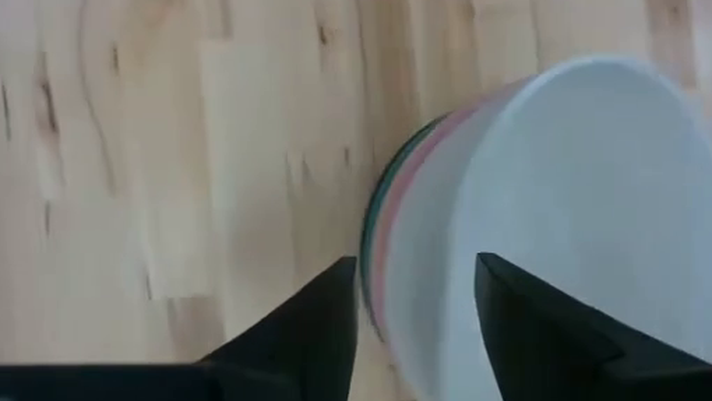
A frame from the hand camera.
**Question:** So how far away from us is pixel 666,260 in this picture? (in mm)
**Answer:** 177

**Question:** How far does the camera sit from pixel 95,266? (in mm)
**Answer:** 255

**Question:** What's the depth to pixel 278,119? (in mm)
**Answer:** 273

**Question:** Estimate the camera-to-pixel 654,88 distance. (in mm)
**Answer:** 156

